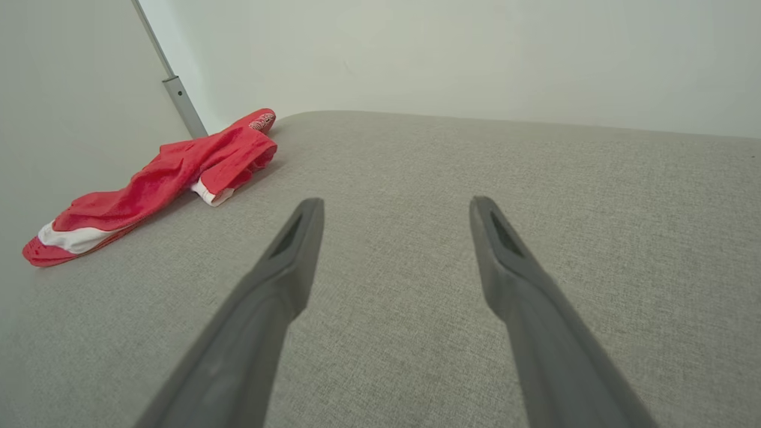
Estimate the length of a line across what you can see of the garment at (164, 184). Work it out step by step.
Real size ≈ 27.3 cm
Edge pixels: (40, 231), (275, 143)
Apparent size = √((275 − 40)² + (231 − 143)²) = 251 px
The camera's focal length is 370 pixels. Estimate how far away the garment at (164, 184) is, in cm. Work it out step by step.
Depth = focal length × real size ÷ apparent size = 370 × 27.3 ÷ 251 = 40.2 cm
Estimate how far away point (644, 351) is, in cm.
16.1
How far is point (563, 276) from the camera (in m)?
0.204
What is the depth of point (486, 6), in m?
0.523
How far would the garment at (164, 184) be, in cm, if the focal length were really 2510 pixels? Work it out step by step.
Depth = focal length × real size ÷ apparent size = 2510 × 27.3 ÷ 251 = 273.0 cm
